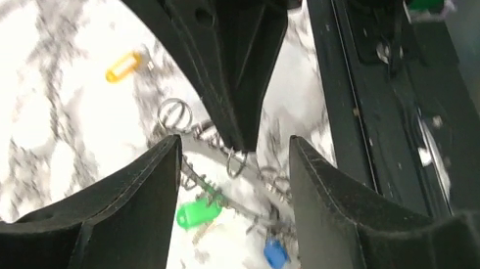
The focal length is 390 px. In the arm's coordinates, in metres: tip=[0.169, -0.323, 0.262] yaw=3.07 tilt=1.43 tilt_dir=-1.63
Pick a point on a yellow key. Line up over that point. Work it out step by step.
Yellow key: pixel (124, 66)
Going straight down, the gripper lands at: (264, 253)
Error right in the image ~ -0.164 m
Error up in the image ~ 0.214 m
Image right, in the arm's axes = (cos(yaw), sin(yaw)) = (cos(3.07), sin(3.07)) = (-0.997, 0.072)
Image up, in the arm's axes = (-sin(yaw), cos(yaw)) = (-0.072, -0.997)
Move = error right * image right + error up * image up = -0.164 * (-0.997, 0.072) + 0.214 * (-0.072, -0.997) = (0.148, -0.225) m
Goal = tip + move = (0.169, -0.323) + (0.148, -0.225) = (0.317, -0.548) m
Length of the move = sqrt(0.148**2 + (-0.225)**2) = 0.269 m
Lined up already (within 0.02 m)? 0.269 >= 0.02, so no
